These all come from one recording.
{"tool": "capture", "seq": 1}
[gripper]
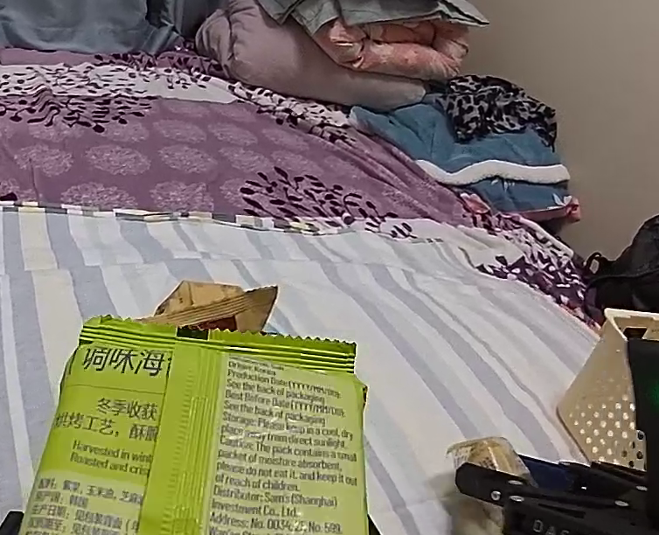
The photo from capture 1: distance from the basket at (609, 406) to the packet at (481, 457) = 6.6 inches
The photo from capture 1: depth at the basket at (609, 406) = 15.8 inches
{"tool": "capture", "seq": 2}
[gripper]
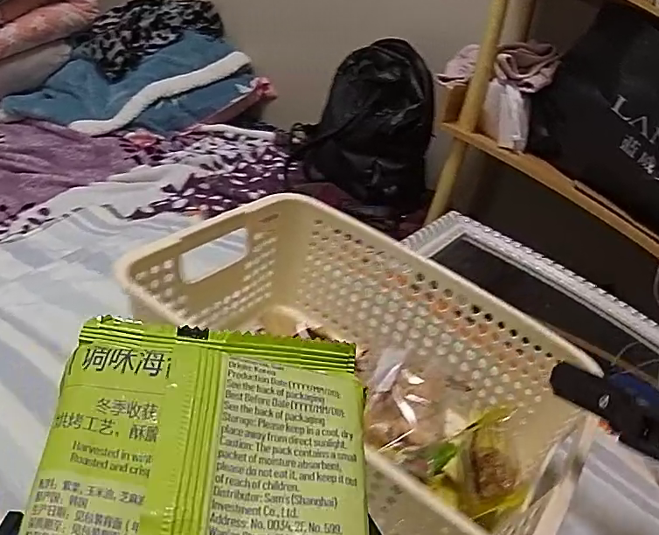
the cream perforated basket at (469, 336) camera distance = 15.3 inches
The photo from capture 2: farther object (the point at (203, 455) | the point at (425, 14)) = the point at (425, 14)
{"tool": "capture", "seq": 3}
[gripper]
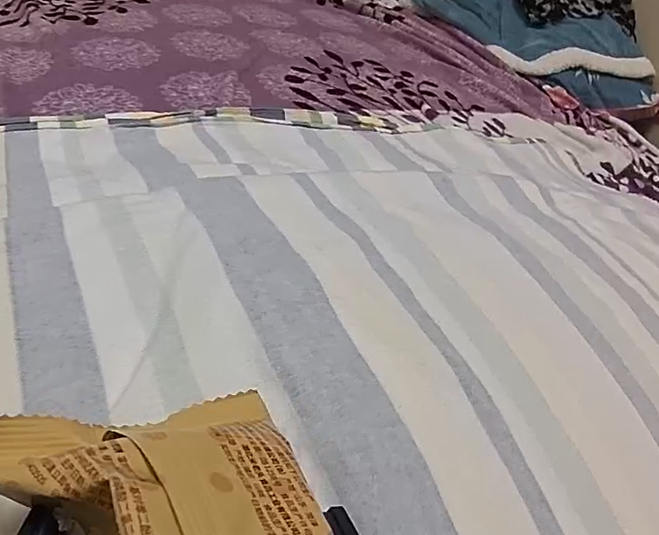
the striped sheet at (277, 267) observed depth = 8.7 inches
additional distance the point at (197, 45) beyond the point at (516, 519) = 17.2 inches
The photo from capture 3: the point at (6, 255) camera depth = 7.6 inches
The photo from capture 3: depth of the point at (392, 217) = 11.2 inches
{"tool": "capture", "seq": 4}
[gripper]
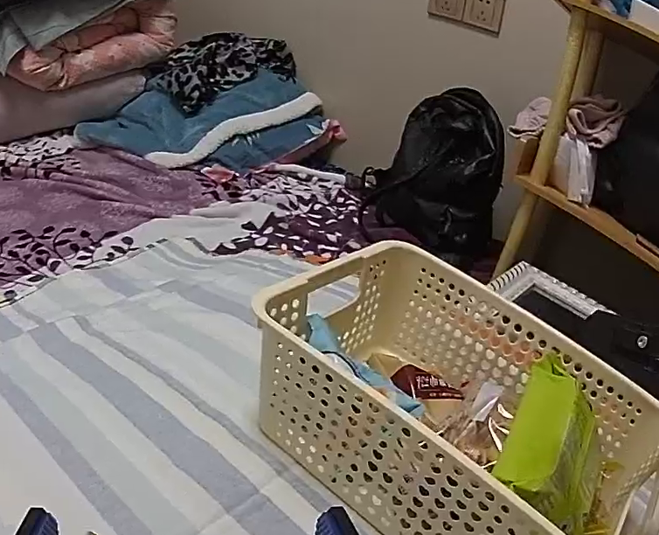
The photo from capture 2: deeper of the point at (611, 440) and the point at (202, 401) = the point at (611, 440)
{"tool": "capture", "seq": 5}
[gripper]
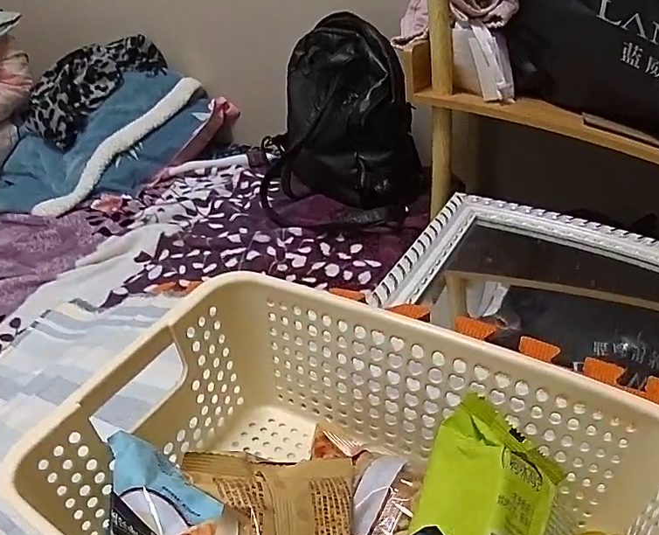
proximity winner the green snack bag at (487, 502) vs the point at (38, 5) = the green snack bag at (487, 502)
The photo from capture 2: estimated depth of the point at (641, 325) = 25.9 inches
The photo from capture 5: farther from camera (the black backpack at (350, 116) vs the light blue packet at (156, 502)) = the black backpack
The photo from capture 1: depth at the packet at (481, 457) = 12.5 inches
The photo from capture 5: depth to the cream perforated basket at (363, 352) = 11.8 inches
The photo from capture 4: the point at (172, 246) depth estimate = 30.9 inches
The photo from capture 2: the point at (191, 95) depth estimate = 46.1 inches
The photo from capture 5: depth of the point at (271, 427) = 13.8 inches
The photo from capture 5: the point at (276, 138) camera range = 39.3 inches
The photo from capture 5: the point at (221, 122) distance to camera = 46.1 inches
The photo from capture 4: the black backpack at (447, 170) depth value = 38.1 inches
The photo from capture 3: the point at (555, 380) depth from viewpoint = 8.4 inches
